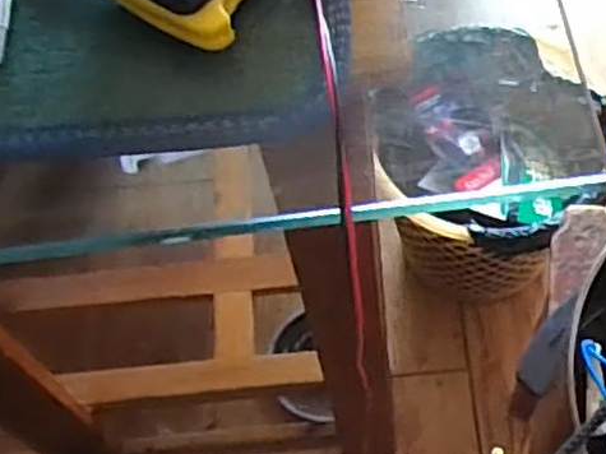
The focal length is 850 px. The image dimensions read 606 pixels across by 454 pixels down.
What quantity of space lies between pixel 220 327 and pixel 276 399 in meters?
0.152

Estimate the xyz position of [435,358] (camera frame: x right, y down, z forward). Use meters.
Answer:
(0.158, 0.157, 0.999)

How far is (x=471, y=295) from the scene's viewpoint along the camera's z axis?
1024mm

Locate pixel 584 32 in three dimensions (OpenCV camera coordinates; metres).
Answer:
(0.408, -0.281, 1.213)

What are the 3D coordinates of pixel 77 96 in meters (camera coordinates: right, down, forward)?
(-0.093, -0.054, 0.367)

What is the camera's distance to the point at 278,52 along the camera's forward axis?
1.179 feet

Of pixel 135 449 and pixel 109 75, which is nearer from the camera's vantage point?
pixel 109 75

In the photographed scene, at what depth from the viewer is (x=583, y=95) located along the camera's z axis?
876 millimetres

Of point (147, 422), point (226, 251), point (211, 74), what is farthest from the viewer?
point (147, 422)

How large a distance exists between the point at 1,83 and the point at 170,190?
2.589ft

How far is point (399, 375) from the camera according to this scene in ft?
3.290

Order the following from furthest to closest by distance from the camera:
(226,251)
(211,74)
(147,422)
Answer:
1. (147,422)
2. (226,251)
3. (211,74)

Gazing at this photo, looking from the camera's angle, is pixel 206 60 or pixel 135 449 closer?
pixel 206 60

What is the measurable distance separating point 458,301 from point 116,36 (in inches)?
28.62

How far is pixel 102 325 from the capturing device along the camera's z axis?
104.1 cm

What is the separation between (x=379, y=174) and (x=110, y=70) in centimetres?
48.1

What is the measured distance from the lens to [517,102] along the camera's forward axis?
931 millimetres

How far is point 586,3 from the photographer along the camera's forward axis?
48.91 inches

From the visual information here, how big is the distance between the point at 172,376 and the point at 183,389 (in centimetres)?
1.9

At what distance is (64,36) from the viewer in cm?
37.7

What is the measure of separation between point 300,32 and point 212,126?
5.5 cm

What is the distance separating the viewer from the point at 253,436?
88.4cm

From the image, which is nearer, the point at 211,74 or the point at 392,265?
the point at 211,74
